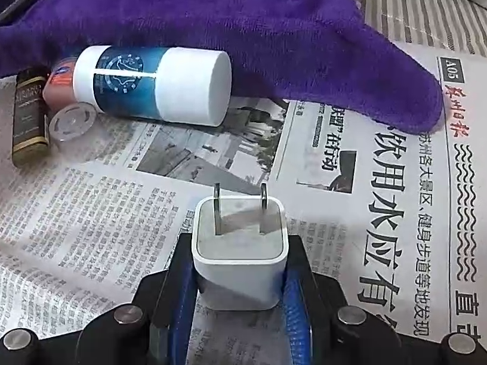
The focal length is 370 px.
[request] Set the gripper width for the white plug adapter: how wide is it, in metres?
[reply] Width-wise, the white plug adapter comes in at 0.026 metres.
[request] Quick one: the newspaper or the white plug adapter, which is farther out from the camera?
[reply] Between the white plug adapter and the newspaper, the more distant from the lens is the newspaper.
